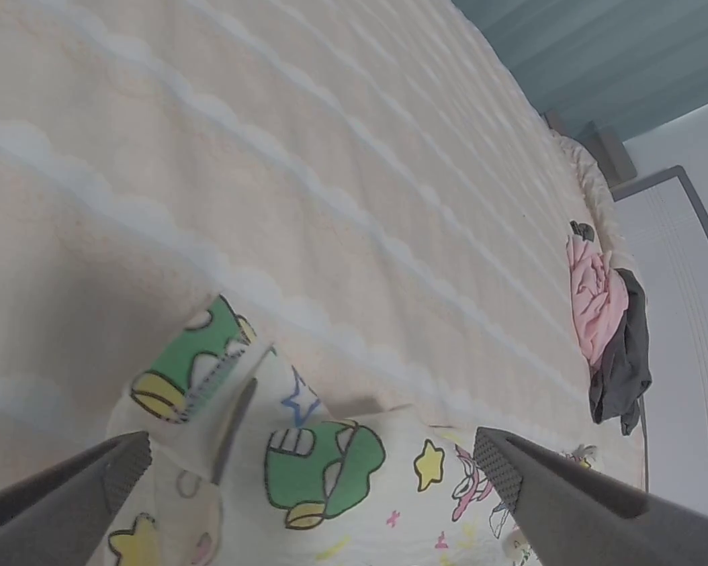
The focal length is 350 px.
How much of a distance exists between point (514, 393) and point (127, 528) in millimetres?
310

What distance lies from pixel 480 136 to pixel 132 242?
0.477 m

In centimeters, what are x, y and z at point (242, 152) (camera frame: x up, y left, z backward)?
(6.6, 5.6, -16.3)

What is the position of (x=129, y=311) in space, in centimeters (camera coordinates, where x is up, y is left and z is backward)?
(-1.1, 7.9, -10.8)

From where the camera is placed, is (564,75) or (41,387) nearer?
(41,387)

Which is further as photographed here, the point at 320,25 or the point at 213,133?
the point at 320,25

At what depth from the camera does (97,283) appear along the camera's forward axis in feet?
0.334

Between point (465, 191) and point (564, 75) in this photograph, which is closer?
point (465, 191)

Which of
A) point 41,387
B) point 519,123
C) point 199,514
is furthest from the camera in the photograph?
point 519,123

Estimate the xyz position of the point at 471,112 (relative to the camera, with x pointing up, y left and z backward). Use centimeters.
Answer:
(24.8, -17.8, -47.2)

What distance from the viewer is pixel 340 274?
0.615 feet

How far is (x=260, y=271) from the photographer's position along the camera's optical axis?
0.152 m

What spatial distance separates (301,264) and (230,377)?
0.077 metres

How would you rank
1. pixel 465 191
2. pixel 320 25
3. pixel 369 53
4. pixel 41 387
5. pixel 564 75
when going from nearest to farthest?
pixel 41 387
pixel 320 25
pixel 369 53
pixel 465 191
pixel 564 75

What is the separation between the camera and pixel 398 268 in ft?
0.744

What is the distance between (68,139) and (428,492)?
0.217 metres

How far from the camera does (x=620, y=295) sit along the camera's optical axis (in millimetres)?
559

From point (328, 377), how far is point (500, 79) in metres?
0.928

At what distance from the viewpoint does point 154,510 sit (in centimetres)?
9.5

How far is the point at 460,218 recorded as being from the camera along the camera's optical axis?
319 millimetres

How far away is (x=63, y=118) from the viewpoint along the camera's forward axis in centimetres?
10.2

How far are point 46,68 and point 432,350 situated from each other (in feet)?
0.863

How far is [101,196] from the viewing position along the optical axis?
0.109m
